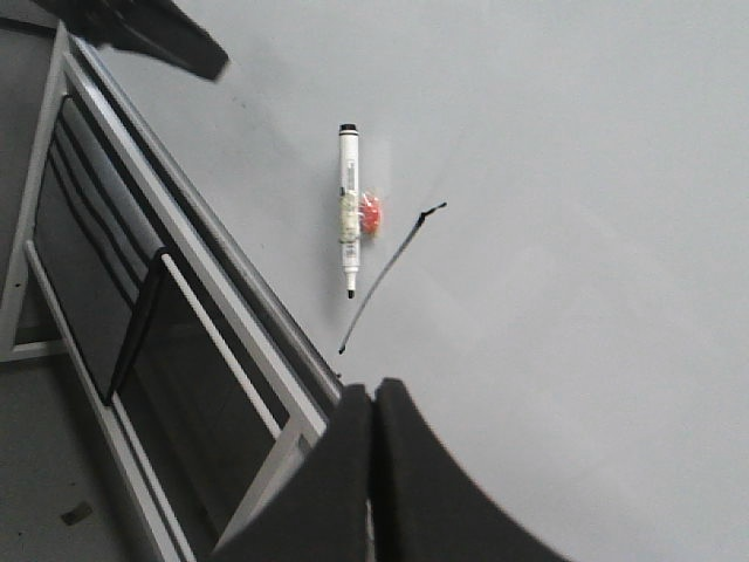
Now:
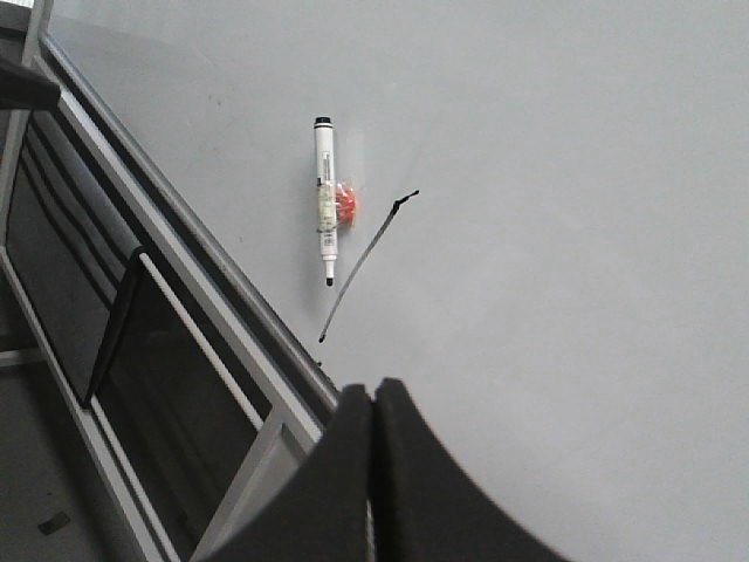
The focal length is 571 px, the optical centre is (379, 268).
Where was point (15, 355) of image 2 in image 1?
[42, 346]
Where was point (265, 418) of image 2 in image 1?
[282, 426]
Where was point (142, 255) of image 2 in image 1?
[164, 256]
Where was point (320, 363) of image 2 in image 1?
[339, 375]
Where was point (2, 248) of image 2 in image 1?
[31, 243]
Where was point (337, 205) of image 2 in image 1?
[360, 215]
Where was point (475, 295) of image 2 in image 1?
[502, 315]
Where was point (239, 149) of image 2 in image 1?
[262, 153]
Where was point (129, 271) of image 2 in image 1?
[151, 271]
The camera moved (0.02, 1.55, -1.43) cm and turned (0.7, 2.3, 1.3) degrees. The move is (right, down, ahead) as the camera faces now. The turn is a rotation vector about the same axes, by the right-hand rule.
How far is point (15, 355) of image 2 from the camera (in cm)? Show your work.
In image 1: (42, 346)
Lens distortion: small
Without the rotation = (42, 346) rotated by (-0.7, -2.3, -1.3) degrees = (12, 363)
Parallax in y = 363 - 355 = 8 px, too small to triangulate
Depth by eye ≈ 127.2 cm
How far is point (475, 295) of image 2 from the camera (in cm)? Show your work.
In image 1: (502, 315)
Lens distortion: small
Without the rotation = (502, 315) rotated by (-0.7, -2.3, -1.3) degrees = (479, 319)
Parallax in y = 319 - 295 = 24 px
Pixels from centre = 319 - 268 = 51 px
Depth = (focal length · move down - pixels from centre · move ahead) / parallax = (571 · 1.55 - 51 · (-1.43)) / 24 = (885.05 - (-72.93)) / 24 = 957.98 / 24 = 39.9 cm
